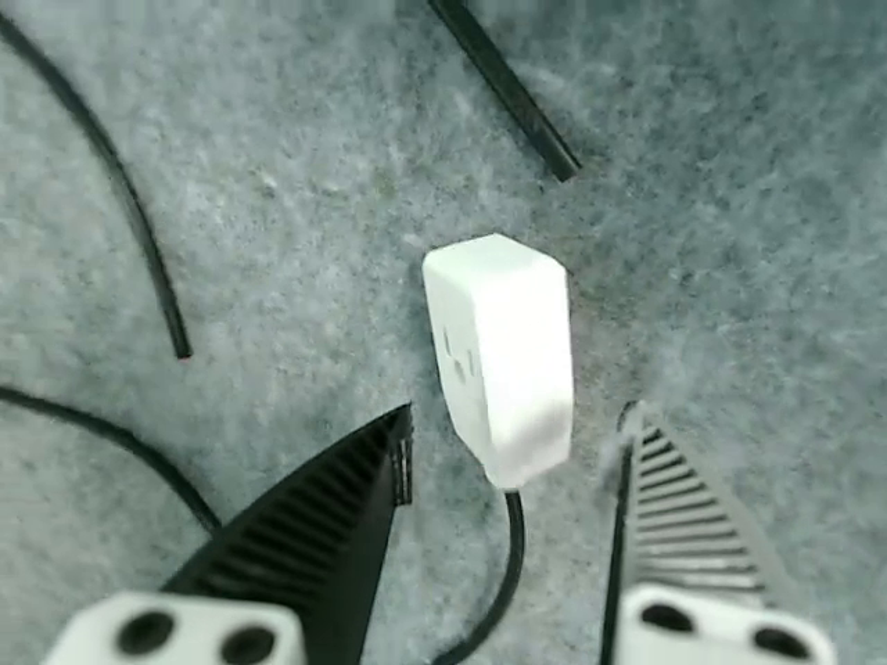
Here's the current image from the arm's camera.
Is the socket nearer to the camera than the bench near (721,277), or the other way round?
the socket
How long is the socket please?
about 5.4 centimeters
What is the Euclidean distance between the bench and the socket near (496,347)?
about 6.0 centimeters
